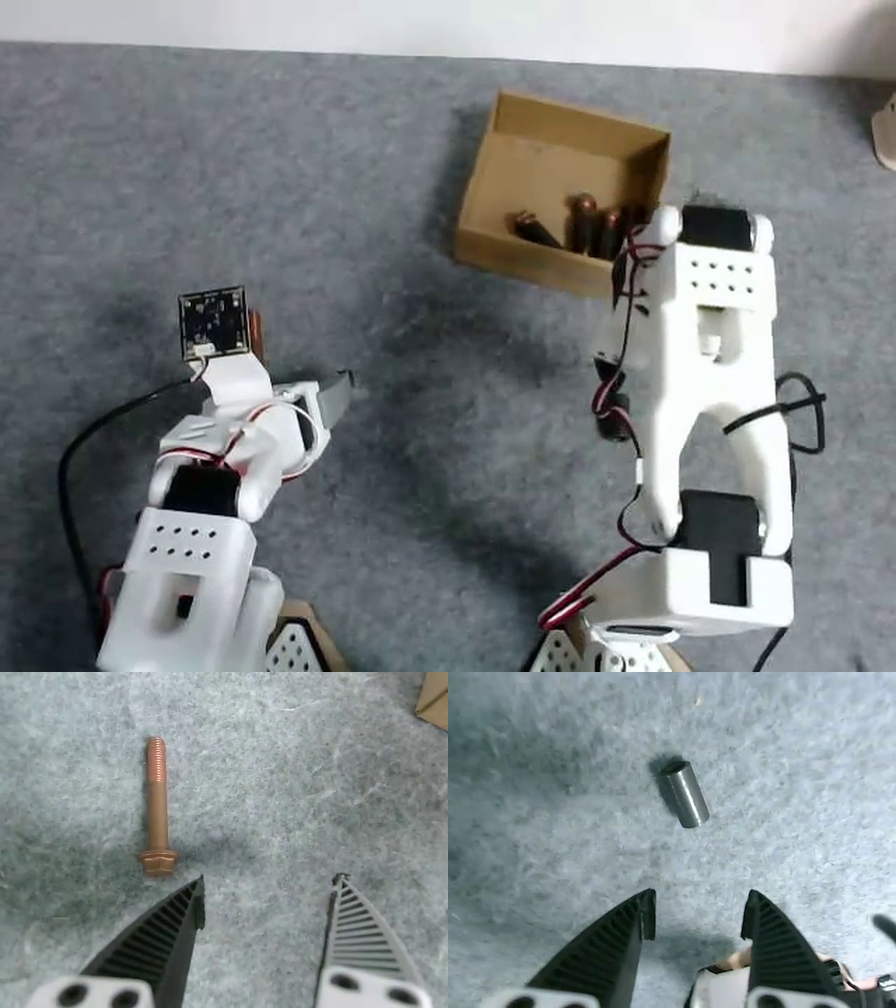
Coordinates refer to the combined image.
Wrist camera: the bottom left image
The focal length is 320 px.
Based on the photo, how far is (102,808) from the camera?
0.165 m

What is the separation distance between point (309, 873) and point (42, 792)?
0.482 ft

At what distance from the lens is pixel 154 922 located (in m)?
0.102

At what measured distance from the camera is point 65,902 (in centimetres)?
15.1

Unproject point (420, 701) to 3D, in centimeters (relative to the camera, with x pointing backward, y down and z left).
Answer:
(-20.9, -9.1, -13.0)

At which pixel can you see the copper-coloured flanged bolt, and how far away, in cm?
[156,805], 16.3 cm

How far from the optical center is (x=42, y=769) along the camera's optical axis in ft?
0.541

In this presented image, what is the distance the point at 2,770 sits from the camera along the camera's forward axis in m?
0.161

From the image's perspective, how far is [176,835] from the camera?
167mm

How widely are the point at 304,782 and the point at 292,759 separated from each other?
0.016 meters

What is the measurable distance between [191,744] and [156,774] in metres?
0.030

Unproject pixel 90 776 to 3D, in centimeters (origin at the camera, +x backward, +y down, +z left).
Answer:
(-16.8, -3.3, 7.0)

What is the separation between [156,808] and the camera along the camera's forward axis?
0.162 m

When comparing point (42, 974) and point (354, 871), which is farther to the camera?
point (354, 871)

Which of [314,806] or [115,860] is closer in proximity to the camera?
[115,860]

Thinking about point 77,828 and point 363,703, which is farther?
point 363,703

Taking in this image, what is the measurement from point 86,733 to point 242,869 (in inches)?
4.43

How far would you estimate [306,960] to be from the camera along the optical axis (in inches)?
6.39
